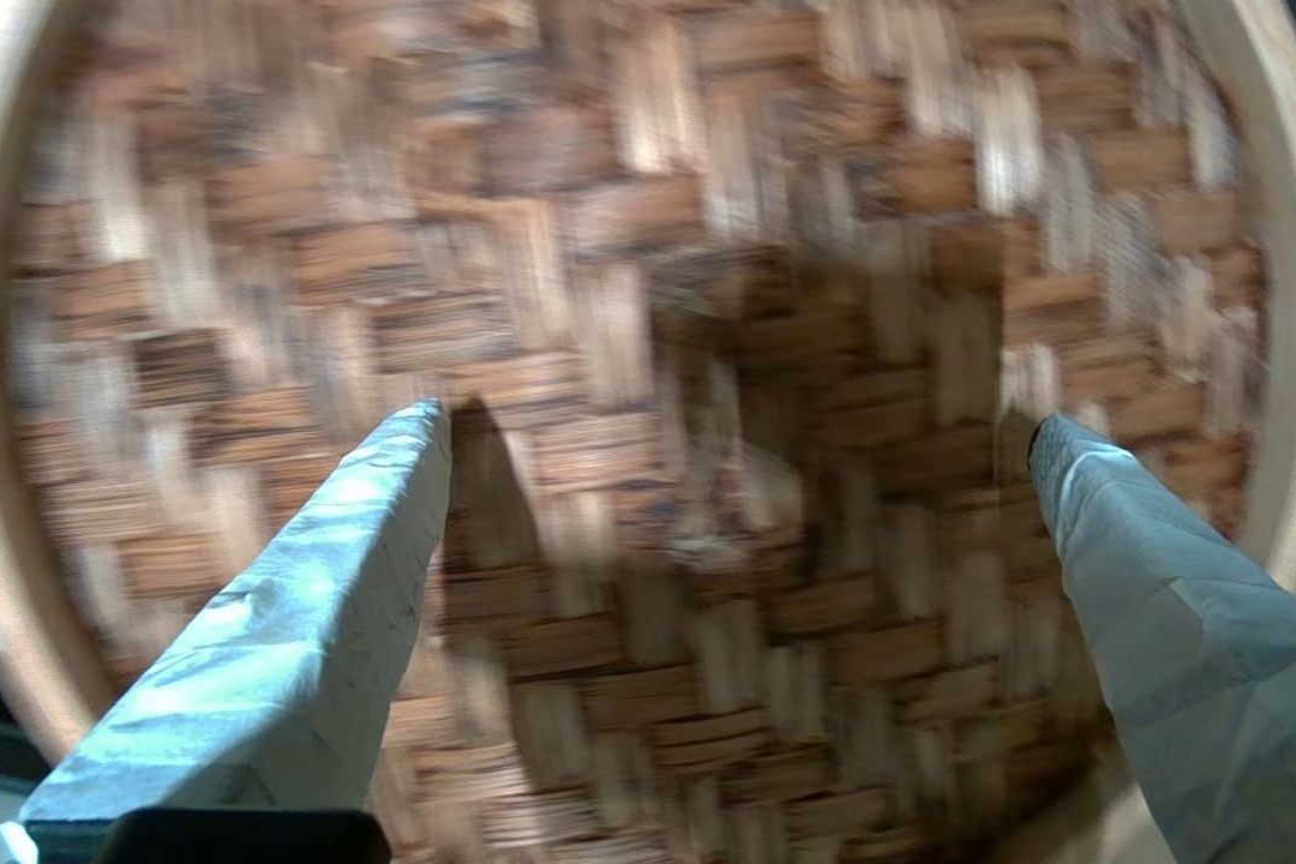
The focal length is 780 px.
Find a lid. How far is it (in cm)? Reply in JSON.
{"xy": [649, 240], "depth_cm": 13.7}
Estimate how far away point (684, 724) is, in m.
0.154
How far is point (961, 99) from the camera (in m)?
0.137
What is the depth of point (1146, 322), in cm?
14.9
